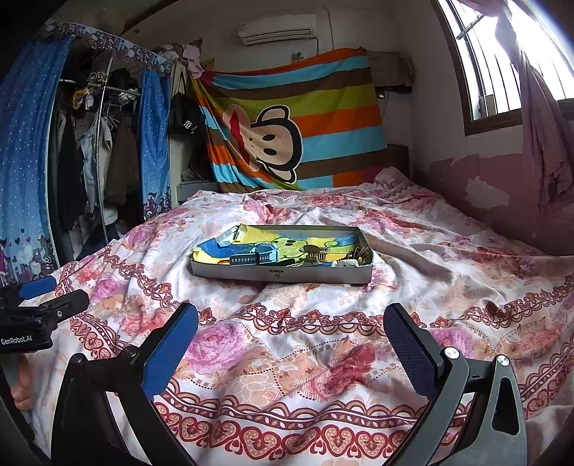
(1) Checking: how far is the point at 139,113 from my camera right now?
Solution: 100.4 centimeters.
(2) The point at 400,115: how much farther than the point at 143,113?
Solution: 58.4 centimeters.
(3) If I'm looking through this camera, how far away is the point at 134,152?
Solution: 102.6 centimeters.
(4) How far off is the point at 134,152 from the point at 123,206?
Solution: 34.2 centimeters.
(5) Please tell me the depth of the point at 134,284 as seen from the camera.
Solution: 32.1 centimeters.
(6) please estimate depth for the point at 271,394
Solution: 17.3 centimeters.
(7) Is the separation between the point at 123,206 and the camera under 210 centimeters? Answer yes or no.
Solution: Yes.
